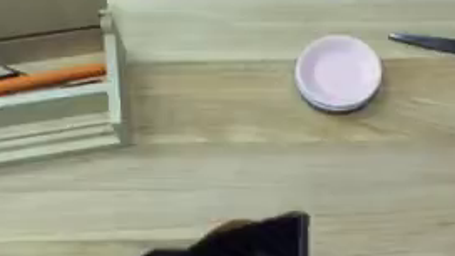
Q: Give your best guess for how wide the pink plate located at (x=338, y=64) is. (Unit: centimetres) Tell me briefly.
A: The real-world width of the pink plate located at (x=338, y=64) is close to 8.0 cm.
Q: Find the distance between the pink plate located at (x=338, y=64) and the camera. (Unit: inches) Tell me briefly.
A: The camera sees the pink plate located at (x=338, y=64) at a depth of 23.1 in.
